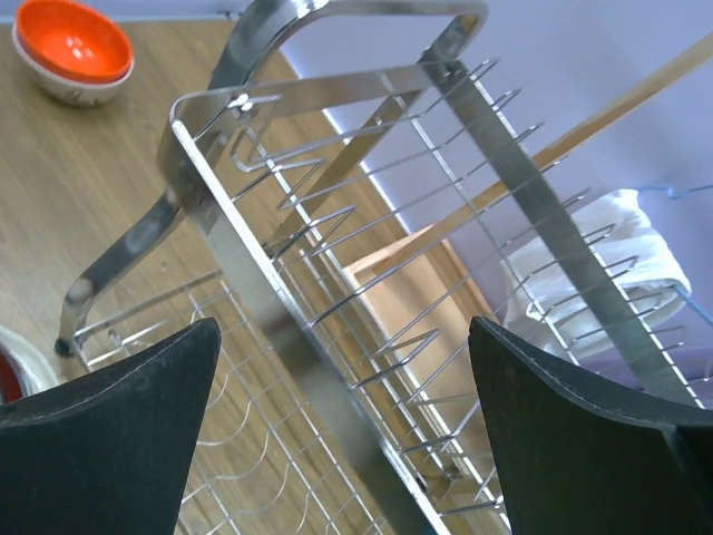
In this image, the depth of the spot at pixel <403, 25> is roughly 647 millimetres.
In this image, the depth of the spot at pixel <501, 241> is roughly 687 millimetres.
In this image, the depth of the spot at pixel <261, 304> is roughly 178 millimetres.
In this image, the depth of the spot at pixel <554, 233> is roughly 331 millimetres.
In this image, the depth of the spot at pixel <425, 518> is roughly 172 millimetres.
